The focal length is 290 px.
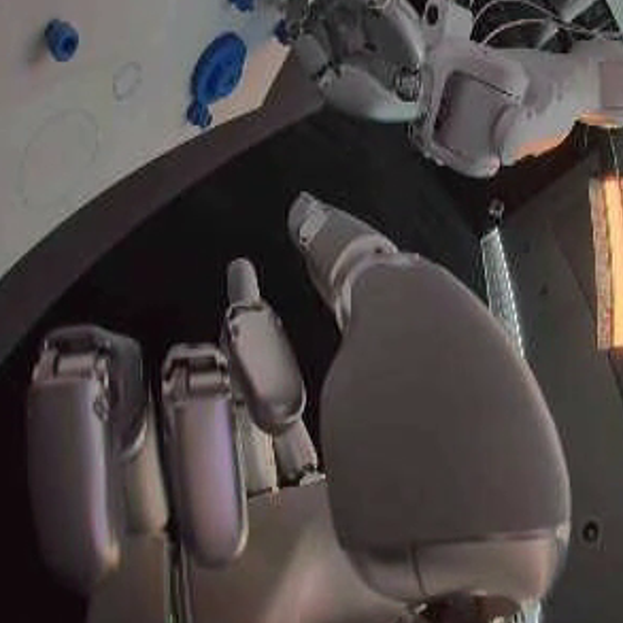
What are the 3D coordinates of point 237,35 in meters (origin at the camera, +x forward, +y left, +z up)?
(0.210, 0.070, 0.200)

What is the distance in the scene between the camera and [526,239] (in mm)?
1905

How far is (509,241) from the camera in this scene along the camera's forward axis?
80.96 inches

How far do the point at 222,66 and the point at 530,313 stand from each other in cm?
212.8

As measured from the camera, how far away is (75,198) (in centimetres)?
17.4

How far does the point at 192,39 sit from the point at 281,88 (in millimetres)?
268

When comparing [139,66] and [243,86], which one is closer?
[139,66]

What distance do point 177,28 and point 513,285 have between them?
2.36 metres

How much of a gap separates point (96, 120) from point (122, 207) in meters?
0.13

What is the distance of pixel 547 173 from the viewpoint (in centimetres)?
184.6

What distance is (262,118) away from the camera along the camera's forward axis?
44.2 centimetres

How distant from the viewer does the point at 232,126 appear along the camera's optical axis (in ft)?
1.21

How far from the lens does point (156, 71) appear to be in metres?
0.17

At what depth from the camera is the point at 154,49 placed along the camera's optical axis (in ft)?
0.49

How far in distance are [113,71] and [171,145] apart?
12.6 cm

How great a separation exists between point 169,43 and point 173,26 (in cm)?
1.2

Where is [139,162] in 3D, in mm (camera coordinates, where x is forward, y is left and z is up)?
(227, 161, 111)

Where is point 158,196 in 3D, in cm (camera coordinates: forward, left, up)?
(31.7, 19.0, 11.4)

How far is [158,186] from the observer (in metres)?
0.30
